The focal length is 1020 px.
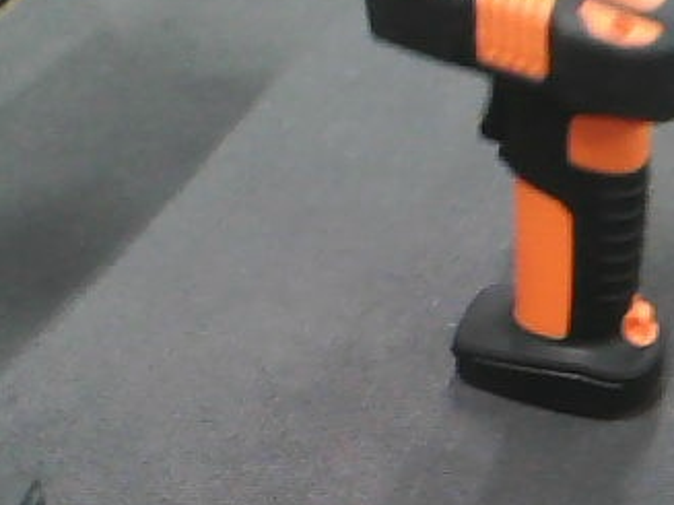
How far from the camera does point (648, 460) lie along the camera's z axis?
354 mm

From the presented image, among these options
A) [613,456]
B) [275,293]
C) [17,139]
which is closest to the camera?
[613,456]

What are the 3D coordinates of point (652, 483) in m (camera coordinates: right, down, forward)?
(0.108, 0.079, 0.347)

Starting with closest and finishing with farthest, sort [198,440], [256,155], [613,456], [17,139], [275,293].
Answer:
[613,456]
[198,440]
[275,293]
[256,155]
[17,139]

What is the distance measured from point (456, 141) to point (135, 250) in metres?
0.17

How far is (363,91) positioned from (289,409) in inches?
9.36

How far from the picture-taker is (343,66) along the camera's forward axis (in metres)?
0.60

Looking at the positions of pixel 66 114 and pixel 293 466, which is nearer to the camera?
pixel 293 466

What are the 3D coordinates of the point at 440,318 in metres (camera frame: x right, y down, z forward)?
(0.043, 0.028, 0.425)

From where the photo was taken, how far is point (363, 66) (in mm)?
600

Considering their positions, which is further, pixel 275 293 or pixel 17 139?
pixel 17 139

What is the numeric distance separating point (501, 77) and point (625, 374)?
4.92 inches

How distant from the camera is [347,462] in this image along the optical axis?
0.37 metres

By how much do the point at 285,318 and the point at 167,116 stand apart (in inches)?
7.69

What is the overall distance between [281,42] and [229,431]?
0.31 m

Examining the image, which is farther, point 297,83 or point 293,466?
point 297,83

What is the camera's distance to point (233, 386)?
411 mm

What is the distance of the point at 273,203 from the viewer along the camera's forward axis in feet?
1.66

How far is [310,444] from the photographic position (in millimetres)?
381

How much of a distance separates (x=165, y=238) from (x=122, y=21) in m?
0.25

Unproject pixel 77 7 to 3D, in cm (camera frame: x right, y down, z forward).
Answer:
(-17.6, -16.7, 71.3)

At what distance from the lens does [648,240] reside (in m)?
0.45

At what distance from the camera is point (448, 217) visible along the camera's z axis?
0.48 meters
